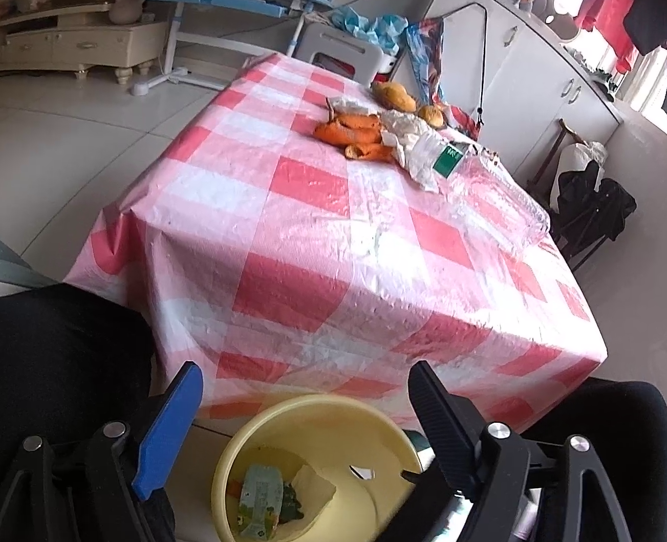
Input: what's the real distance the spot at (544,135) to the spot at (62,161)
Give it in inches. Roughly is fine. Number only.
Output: 78
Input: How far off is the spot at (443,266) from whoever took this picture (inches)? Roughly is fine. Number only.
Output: 9
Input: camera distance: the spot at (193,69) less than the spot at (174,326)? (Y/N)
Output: N
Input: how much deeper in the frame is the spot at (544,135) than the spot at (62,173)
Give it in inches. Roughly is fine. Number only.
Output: 23
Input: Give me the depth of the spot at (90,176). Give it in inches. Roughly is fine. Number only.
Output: 26
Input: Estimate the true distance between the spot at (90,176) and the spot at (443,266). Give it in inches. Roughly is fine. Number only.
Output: 36
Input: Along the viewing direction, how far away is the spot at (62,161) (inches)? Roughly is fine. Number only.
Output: 26
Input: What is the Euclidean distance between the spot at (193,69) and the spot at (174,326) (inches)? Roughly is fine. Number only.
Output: 65
